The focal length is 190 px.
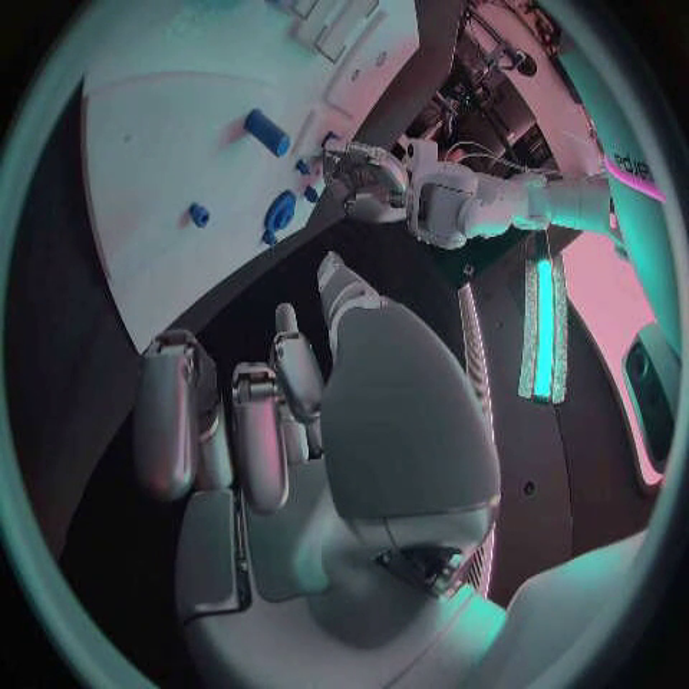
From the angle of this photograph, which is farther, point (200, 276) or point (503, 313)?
point (503, 313)

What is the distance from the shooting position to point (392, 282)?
4.947 ft

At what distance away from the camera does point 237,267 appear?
28.7 cm

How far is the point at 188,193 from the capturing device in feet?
0.333

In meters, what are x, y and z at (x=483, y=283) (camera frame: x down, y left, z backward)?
(-0.632, -1.878, -2.071)

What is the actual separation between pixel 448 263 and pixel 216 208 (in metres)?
2.855

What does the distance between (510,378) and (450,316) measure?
0.874m

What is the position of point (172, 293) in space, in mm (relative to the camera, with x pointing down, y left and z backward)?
(-45, 183, -166)

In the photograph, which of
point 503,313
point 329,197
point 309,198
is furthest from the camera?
point 503,313

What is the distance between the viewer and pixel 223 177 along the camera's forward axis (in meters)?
0.124

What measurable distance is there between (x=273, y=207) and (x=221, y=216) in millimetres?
101

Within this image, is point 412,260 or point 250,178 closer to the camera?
point 250,178

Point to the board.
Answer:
(160,129)

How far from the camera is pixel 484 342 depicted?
171.9cm

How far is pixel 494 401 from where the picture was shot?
1.355 m

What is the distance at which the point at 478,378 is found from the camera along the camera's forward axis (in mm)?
1599

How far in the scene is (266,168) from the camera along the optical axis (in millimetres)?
170

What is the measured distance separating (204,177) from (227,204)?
0.180 ft
